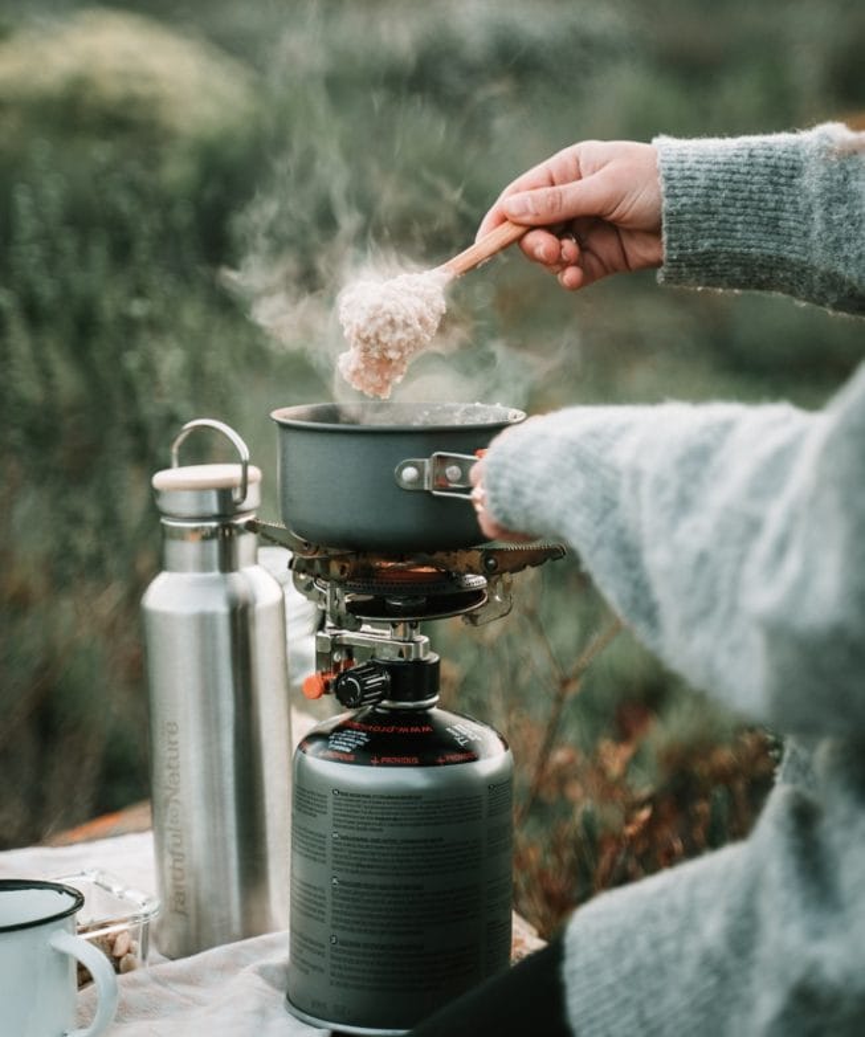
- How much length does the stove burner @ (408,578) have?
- 15.5 centimeters.
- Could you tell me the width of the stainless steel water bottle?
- 7.1 centimeters.
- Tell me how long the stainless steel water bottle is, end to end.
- 27.2 centimeters.
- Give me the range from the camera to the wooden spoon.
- 110.9 centimeters.
